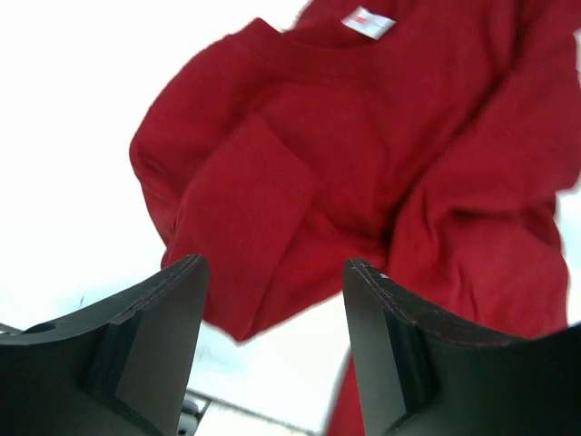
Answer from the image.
How far is the white label beyond where the jaws currently end, along the gripper axis?

About 6.9 inches.

Is the white label to the gripper's left or to its right?

Right.

